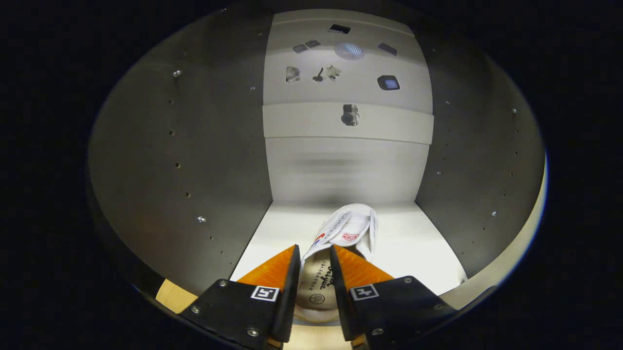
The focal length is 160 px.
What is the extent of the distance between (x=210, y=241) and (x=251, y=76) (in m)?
0.28

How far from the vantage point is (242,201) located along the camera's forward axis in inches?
8.58

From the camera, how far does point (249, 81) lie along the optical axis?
0.19 metres

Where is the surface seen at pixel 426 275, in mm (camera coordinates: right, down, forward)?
(158, 155, 144)

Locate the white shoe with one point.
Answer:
(340, 233)

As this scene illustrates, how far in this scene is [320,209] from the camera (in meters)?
0.33

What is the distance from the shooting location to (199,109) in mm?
111

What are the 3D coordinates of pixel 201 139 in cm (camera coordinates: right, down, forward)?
(-11.5, -4.8, 12.4)

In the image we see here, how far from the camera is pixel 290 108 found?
0.26 metres

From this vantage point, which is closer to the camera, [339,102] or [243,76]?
[243,76]

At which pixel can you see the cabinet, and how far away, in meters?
(194,169), 0.120 meters

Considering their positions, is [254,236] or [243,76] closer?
[243,76]

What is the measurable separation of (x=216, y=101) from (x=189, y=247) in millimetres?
178

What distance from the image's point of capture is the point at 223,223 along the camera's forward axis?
166 mm

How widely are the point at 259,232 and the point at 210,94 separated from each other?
0.823 feet

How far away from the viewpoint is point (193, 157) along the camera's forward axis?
0.12m

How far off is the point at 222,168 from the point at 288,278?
155 millimetres

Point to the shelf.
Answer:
(414, 253)

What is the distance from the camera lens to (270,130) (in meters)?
0.28
